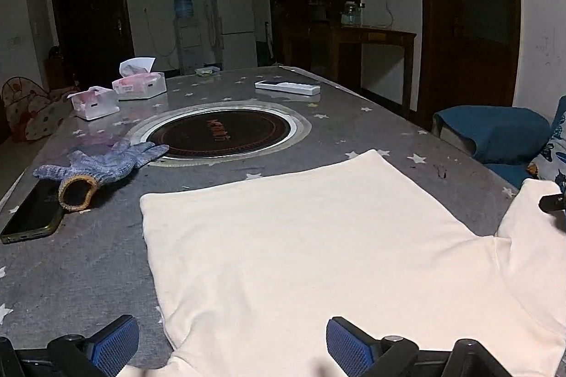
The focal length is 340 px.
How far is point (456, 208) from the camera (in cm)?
30.8
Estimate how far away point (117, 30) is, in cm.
390.8
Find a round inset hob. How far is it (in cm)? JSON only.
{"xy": [217, 133], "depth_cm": 53.3}
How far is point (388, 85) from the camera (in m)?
2.484
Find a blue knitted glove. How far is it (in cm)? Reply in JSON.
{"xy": [82, 185], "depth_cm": 35.8}
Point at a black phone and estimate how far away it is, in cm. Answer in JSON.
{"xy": [38, 216], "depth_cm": 34.7}
